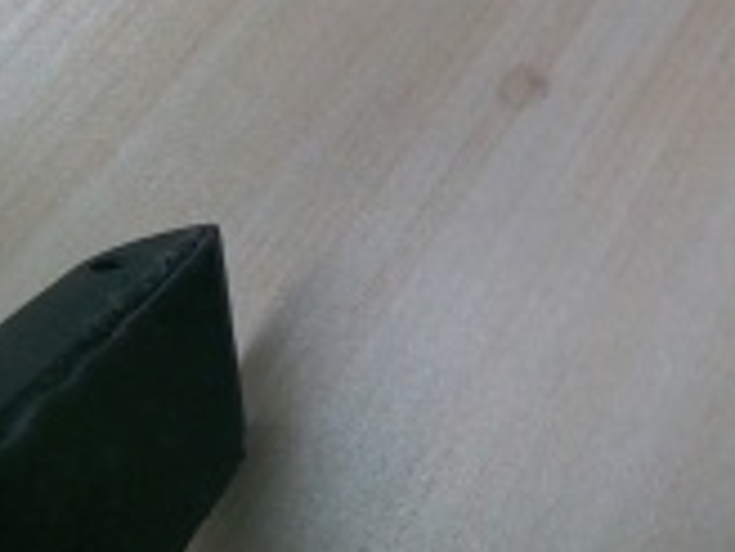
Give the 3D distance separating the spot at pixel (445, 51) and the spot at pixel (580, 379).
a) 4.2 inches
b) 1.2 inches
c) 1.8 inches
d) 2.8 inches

c) 1.8 inches

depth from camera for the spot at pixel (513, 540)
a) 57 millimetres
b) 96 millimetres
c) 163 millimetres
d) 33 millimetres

b) 96 millimetres

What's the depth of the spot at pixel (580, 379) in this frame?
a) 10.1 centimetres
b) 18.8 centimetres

a) 10.1 centimetres

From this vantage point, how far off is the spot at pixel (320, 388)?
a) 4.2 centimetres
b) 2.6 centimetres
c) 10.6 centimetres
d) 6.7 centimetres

c) 10.6 centimetres

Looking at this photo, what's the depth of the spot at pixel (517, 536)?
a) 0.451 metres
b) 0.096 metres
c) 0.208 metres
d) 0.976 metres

b) 0.096 metres

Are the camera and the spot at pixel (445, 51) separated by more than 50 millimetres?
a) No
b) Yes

b) Yes

